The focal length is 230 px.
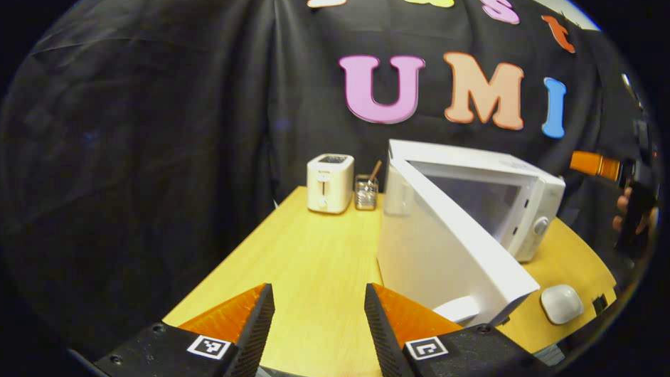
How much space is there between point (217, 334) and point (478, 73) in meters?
0.94

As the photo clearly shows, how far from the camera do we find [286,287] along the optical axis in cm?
36.0

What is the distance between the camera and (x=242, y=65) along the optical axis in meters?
0.62

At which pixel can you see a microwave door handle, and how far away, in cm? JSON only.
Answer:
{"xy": [461, 308], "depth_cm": 12.4}

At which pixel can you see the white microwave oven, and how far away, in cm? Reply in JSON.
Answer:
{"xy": [493, 194], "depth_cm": 43.7}

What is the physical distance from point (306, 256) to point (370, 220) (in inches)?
9.55

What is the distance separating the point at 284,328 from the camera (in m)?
0.27

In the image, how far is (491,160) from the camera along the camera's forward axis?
43.2cm

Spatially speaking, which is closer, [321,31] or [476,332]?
[476,332]

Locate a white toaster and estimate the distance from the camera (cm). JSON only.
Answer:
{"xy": [330, 183], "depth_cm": 62.0}

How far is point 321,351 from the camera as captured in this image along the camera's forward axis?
0.769 feet

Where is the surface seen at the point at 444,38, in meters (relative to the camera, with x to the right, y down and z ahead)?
(0.412, -0.614, 0.582)

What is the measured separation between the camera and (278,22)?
2.190ft

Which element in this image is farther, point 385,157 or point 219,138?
point 385,157

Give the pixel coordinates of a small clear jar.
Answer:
(366, 192)

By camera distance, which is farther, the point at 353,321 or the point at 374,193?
the point at 374,193

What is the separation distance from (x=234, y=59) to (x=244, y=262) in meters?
0.69

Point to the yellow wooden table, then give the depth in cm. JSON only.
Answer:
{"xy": [308, 269], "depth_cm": 41.4}

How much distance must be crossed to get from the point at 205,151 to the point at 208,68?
285mm

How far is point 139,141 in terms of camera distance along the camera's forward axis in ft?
1.21

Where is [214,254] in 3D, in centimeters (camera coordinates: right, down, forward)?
(-39.4, 24.8, 64.5)

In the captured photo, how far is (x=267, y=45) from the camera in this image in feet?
2.22
